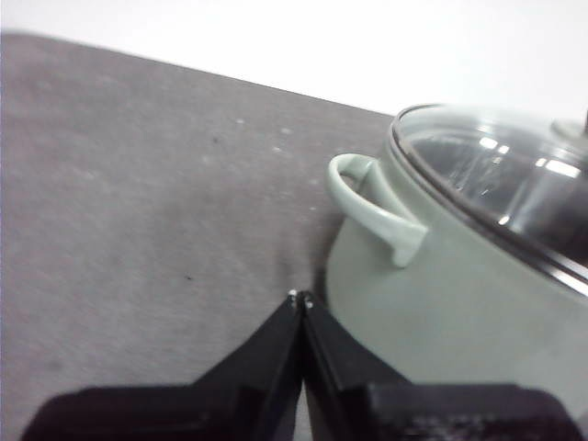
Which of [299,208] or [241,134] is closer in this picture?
[299,208]

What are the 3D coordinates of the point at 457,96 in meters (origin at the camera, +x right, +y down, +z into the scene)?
(0.297, -0.239, 0.798)

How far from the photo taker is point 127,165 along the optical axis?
39.6 centimetres

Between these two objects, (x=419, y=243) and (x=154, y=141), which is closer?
(x=419, y=243)

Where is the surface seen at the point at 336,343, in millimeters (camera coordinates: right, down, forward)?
(8, 28, 95)

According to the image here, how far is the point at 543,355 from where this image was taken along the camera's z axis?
167mm

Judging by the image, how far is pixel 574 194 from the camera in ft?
1.074

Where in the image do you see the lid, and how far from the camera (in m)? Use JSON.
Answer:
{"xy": [496, 179], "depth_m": 0.333}

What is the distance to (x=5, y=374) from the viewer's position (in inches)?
8.13

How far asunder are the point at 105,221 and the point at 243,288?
0.121 m

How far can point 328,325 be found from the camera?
0.342 ft

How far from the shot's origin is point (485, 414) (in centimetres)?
5.2

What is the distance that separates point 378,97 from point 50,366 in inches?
27.75

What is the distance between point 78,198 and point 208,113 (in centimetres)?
25.9

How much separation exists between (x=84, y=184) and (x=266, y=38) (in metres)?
0.472

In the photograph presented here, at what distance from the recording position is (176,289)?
0.927 feet

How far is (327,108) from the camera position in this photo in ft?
2.302

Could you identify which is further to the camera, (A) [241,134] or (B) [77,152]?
(A) [241,134]
